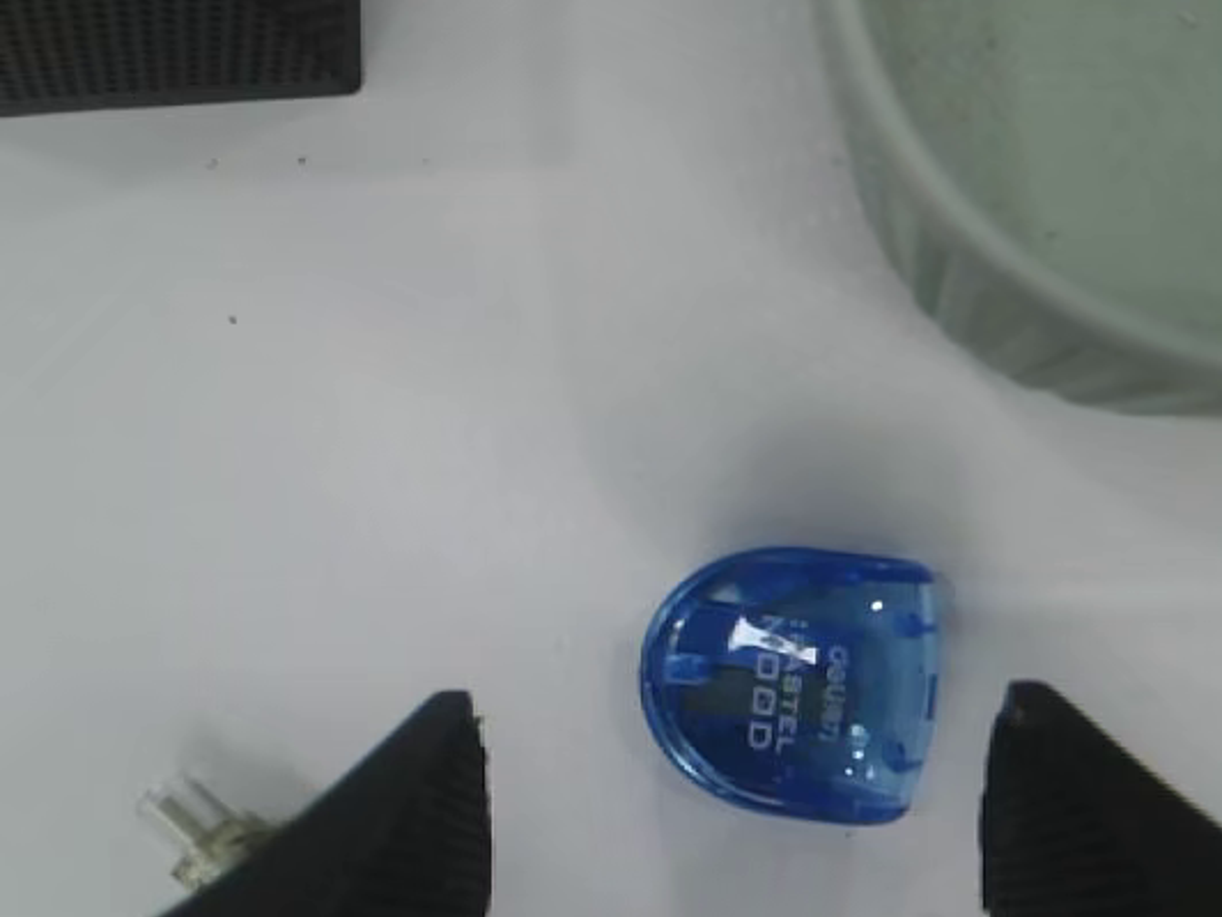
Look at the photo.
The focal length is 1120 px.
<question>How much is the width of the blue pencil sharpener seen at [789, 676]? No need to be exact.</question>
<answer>0.04 m</answer>
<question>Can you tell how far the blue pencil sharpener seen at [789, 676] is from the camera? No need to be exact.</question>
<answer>0.15 m</answer>
